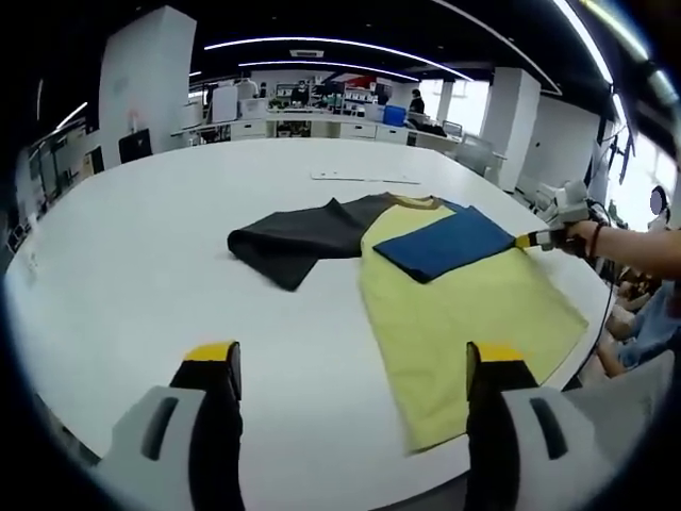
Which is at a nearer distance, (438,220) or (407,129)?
(438,220)

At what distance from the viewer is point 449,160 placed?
98.1 cm

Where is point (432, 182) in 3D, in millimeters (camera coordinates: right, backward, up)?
(243, -618, 200)

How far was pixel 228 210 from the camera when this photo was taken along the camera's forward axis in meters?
0.356

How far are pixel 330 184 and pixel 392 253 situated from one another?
0.877 ft

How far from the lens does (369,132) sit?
2243mm

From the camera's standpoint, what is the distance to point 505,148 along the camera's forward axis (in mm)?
3239

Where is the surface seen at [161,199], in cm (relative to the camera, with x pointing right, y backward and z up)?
(-44.2, -37.4, 11.7)

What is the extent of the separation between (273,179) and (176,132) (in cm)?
229.7

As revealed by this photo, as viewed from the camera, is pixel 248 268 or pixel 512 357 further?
pixel 248 268

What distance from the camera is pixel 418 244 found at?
32.5 cm

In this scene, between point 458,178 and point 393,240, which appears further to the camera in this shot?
point 458,178

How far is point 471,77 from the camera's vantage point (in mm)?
3966

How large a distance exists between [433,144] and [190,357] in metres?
3.409

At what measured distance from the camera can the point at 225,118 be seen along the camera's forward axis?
175.1 centimetres

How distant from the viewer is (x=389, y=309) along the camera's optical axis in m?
0.229

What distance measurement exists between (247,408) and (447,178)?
0.782 metres

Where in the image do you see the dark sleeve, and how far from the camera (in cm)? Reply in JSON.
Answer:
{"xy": [293, 240], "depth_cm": 28.3}
